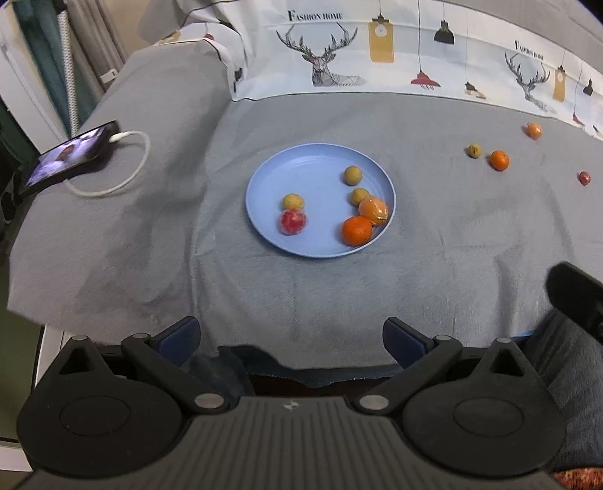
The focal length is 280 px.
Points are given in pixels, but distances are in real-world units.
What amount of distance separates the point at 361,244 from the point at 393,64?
52.2 cm

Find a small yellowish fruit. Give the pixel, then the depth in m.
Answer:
[475, 150], 0.398 m

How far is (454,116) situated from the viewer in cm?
46.9

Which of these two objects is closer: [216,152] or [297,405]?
[297,405]

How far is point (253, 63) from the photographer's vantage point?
1.830 feet

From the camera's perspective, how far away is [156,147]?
280 mm

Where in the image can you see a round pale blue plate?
[264,196]

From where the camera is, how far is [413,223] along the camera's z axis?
1.150 feet

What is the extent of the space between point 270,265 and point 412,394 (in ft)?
0.934

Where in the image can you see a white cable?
(147,145)

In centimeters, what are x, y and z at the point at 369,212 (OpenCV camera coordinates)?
(9.2, -4.9, 33.4)

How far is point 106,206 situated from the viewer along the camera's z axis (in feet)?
0.737

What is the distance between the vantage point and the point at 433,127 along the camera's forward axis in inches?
17.85

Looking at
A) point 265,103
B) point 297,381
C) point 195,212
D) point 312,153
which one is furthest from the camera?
point 265,103

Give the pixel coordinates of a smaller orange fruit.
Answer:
(534, 130)

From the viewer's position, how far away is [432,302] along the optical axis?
29.6cm

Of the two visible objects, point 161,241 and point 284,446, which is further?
point 161,241

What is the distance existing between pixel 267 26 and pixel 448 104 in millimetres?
450

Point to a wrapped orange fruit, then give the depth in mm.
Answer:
[372, 210], 331 mm

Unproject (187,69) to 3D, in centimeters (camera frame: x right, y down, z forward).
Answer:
(-17.3, -29.7, 36.3)

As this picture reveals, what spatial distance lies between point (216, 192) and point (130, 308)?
23.1 centimetres

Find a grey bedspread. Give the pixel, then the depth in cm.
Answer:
(433, 245), 33.0 cm

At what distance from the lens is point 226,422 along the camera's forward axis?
0.051 meters
